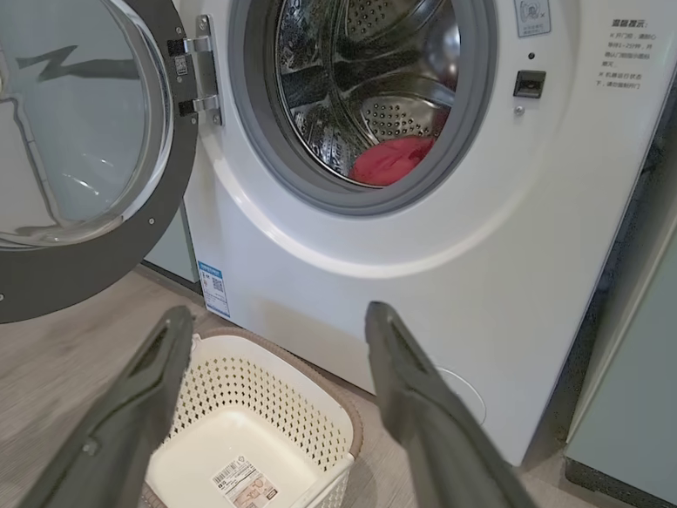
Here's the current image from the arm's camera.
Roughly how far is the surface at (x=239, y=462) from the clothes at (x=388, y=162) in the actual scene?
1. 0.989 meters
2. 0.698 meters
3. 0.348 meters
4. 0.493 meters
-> 4.
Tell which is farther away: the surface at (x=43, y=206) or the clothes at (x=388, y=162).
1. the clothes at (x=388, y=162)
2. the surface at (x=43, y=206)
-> 1.
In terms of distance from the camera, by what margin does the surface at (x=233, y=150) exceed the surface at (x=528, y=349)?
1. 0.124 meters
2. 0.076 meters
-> 1.
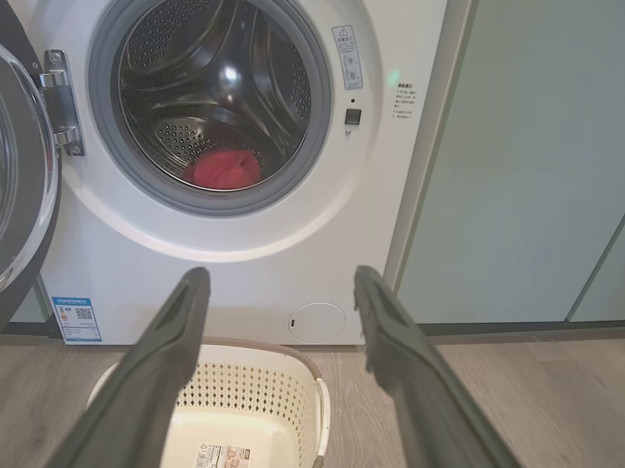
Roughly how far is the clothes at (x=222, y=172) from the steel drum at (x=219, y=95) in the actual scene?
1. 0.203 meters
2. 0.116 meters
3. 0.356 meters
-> 2.
